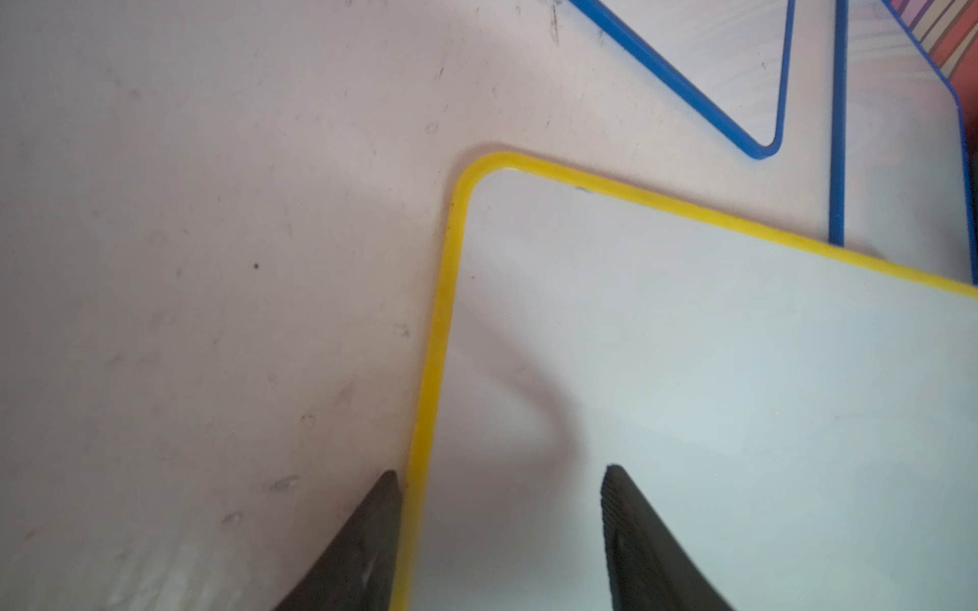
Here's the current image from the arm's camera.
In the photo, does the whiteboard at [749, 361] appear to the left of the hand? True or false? false
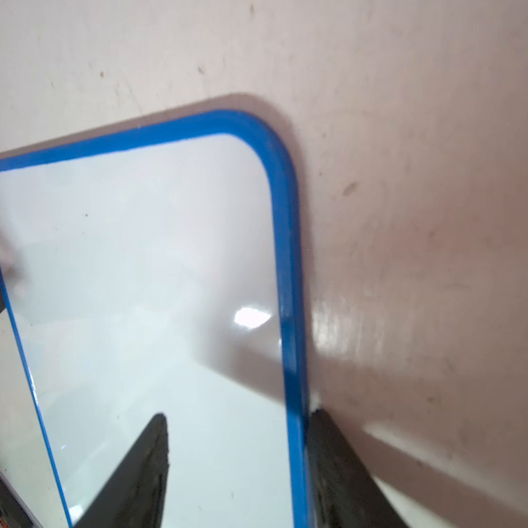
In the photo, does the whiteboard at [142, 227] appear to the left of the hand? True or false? true
